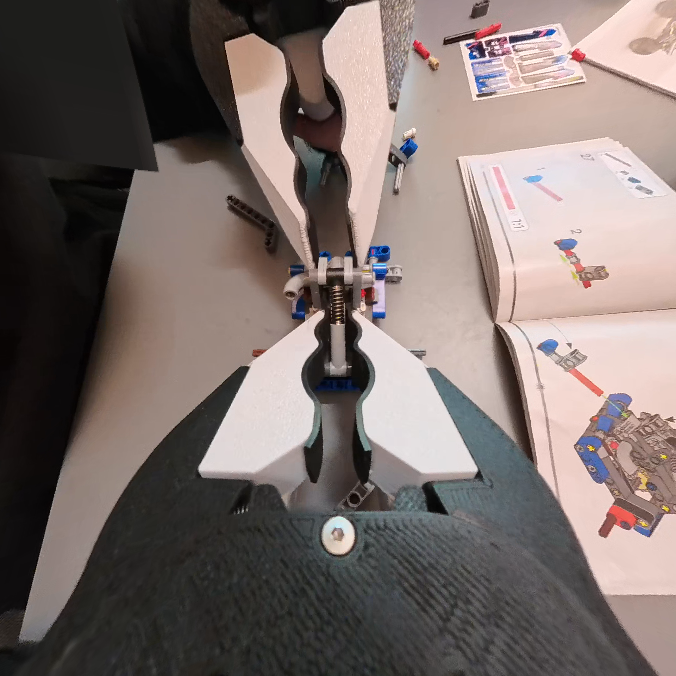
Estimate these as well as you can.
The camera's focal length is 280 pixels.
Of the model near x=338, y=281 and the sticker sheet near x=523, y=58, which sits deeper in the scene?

the sticker sheet

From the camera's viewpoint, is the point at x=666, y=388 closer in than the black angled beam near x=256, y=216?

yes

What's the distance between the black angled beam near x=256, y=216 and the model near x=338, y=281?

13.0 centimetres

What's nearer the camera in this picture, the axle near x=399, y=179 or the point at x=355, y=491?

the point at x=355, y=491

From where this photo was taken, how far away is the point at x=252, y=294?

20.5 centimetres

